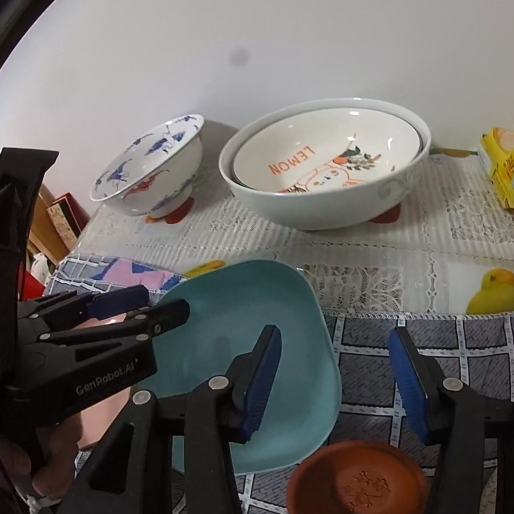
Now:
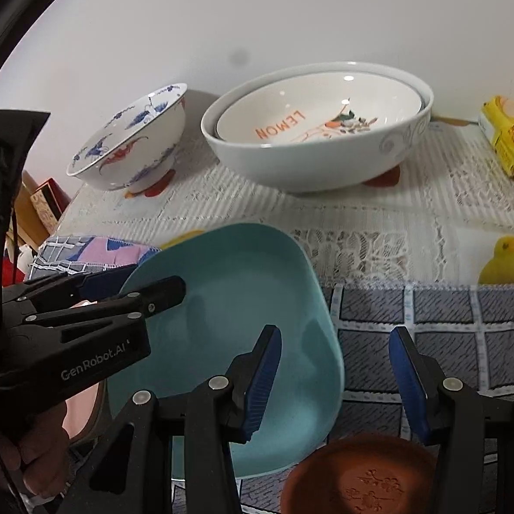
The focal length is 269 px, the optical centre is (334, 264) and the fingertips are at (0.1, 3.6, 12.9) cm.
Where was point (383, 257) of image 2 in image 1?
[381, 290]
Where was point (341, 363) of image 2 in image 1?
[340, 379]
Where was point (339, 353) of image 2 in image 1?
[339, 371]
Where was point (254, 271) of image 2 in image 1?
[269, 301]
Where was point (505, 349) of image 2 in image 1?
[485, 372]
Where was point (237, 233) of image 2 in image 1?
[252, 268]
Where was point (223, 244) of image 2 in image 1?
[240, 277]
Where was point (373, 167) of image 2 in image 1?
[373, 209]
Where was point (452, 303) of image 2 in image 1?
[439, 330]
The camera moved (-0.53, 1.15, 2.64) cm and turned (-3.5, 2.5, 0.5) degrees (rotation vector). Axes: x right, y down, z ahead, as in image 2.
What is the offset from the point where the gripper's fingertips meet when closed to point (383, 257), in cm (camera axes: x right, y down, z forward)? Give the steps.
In image 1: (381, 290)
Lens distortion: small
Without the rotation = (381, 290) rotated by (3.5, -2.5, -0.5) degrees = (369, 273)
Disparity in y = 273 − 257 = 16 px
Pixels from centre = 273 − 264 = 9 px
Depth = (focal length × move down − pixels from centre × move ahead) ÷ disparity = (269 × 1.15 − 9 × 2.64) ÷ 16 = (309.35 − 23.76) ÷ 16 = 285.59 ÷ 16 = 17.8 cm
Right of the camera = (x − centre x) × depth ÷ focal length = (383 − 334) × 17.8 ÷ 269 = 3.2 cm
Down from the camera = (y − centre y) × depth ÷ focal length = (257 − 264) × 17.8 ÷ 269 = -0.5 cm
Offset = (right, down, depth) − fingertips = (3.2, -0.5, 17.8) − (0.1, 3.6, 12.9) = (3.1, -4.1, 4.9) cm
Would closing now pinch that exact spot? no
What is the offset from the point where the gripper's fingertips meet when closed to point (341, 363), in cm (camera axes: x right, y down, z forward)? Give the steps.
In image 1: (340, 379)
Lens distortion: small
Without the rotation = (340, 379) rotated by (3.5, -2.5, -0.5) degrees = (329, 360)
Disparity in x = 329 − 341 = -12 px
Pixels from centre = 329 − 334 = -5 px
Depth = (focal length × move right − pixels from centre × move ahead) ÷ disparity = (269 × (-0.53) − (-5) × 2.64) ÷ (-12) = (-142.57 − (-13.2)) ÷ (-12) = -129.37 ÷ (-12) = 10.8 cm
Right of the camera ≈ 0.3 cm
Down from the camera ≈ 4.2 cm
Offset = (right, down, depth) − fingertips = (0.3, 4.2, 10.8) − (0.1, 3.6, 12.9) = (0.2, 0.6, -2.1) cm
Would closing now pinch that exact spot? yes
